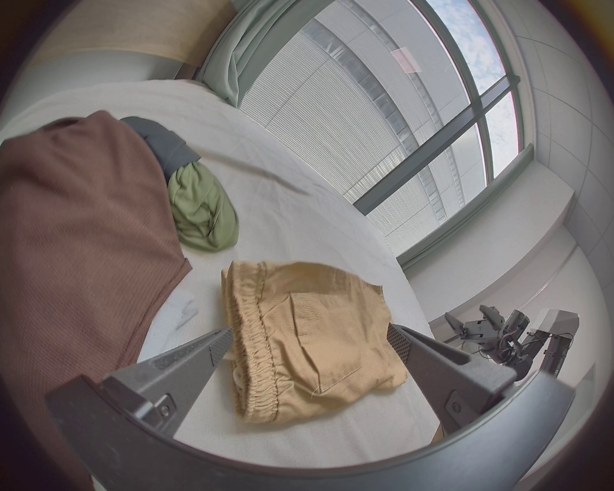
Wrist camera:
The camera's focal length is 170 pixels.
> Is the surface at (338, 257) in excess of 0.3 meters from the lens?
Yep.
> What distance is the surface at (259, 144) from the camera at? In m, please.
It's roughly 0.573 meters from the lens.
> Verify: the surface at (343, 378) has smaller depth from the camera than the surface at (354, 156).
Yep.
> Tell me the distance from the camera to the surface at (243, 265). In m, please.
It's 0.143 meters away.
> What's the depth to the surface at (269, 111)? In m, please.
0.838 meters or so.
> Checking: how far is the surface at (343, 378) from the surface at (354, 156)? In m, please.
Somewhere around 1.361 meters.
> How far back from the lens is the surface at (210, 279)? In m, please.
I'd estimate 0.174 meters.
